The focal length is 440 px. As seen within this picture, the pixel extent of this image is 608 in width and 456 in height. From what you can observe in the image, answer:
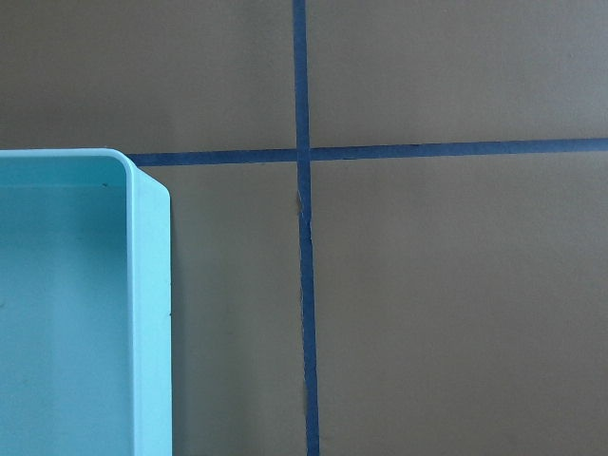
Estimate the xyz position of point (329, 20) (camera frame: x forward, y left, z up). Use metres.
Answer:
(0.351, -0.020, 0.165)

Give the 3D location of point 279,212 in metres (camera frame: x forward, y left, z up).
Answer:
(0.352, 0.020, 0.011)

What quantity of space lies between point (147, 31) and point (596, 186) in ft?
1.26

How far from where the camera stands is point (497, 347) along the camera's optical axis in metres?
0.35

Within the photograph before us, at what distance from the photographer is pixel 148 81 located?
35.0cm

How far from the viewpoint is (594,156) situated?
0.35m

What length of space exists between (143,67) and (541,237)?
349 millimetres

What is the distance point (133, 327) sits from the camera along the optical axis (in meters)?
0.25

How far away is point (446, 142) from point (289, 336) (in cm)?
20.1

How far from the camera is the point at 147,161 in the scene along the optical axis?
0.35 m

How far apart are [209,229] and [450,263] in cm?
19.6

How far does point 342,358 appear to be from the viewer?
35.4 centimetres

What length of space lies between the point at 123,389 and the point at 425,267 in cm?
25.7

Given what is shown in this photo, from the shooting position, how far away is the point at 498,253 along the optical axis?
0.35m

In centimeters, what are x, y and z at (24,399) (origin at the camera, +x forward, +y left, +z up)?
(34.1, 21.9, -13.6)

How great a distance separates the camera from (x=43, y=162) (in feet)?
0.86

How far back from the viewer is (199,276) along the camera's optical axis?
352 millimetres

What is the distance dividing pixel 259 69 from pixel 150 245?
0.543 ft
